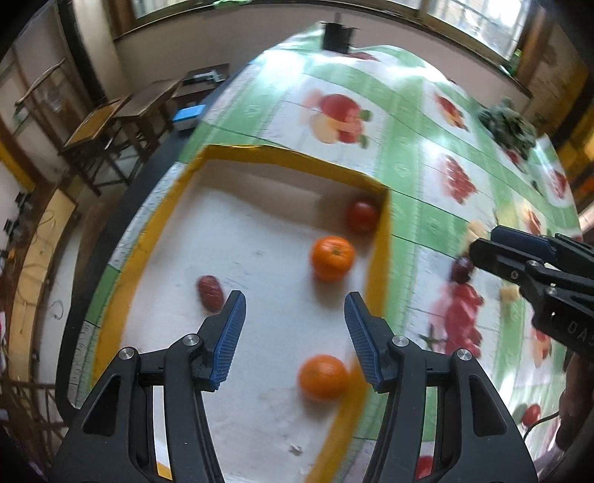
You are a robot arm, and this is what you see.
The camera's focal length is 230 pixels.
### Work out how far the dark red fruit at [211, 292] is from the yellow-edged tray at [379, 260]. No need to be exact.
I'd say 13 cm.

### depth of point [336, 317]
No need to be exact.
Around 18 cm.

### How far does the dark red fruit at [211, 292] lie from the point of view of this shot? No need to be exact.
16 cm.

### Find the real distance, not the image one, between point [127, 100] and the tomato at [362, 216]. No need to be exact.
Just about 144 cm.

